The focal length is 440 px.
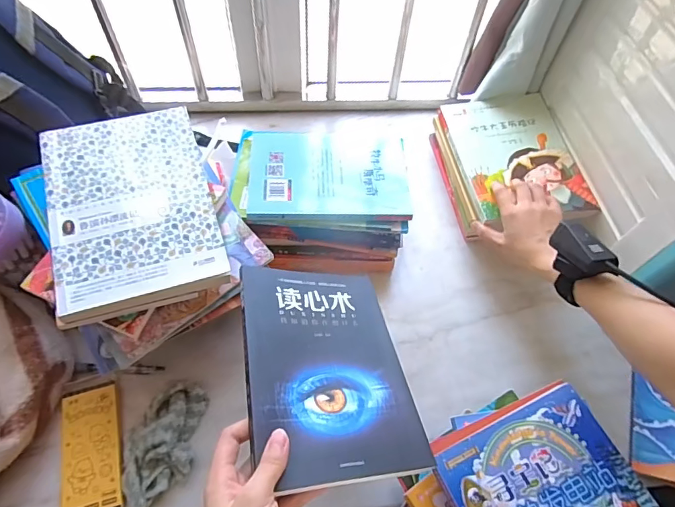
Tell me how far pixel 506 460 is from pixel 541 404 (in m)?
0.070

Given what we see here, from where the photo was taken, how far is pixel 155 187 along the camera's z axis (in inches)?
18.34

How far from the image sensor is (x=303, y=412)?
1.178ft

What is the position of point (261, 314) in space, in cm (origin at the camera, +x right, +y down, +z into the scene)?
(-7.0, 5.6, 40.4)

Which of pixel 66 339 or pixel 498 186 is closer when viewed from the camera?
pixel 66 339

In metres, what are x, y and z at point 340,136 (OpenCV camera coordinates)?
(0.006, -0.220, 0.828)

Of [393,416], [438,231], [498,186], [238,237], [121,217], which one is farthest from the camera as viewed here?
[438,231]

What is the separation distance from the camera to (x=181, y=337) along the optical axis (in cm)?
57.0

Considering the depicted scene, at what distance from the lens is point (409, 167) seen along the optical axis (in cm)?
76.9

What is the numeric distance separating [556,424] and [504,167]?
36.6 centimetres

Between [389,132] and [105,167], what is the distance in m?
0.516

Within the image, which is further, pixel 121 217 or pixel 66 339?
pixel 66 339

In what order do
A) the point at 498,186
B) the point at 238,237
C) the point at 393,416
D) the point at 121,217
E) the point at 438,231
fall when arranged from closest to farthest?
the point at 393,416 → the point at 121,217 → the point at 238,237 → the point at 498,186 → the point at 438,231

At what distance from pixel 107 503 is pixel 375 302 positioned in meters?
0.353

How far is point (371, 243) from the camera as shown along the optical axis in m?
0.579

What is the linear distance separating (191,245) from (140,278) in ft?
0.186

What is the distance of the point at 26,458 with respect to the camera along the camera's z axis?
0.492 meters

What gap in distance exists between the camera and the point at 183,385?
523 millimetres

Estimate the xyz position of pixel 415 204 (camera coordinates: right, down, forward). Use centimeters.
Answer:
(12.8, -8.2, 72.7)

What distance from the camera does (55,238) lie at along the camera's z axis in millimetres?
428

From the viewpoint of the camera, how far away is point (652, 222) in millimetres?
528

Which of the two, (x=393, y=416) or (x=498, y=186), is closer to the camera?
(x=393, y=416)

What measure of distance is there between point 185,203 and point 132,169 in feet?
0.235
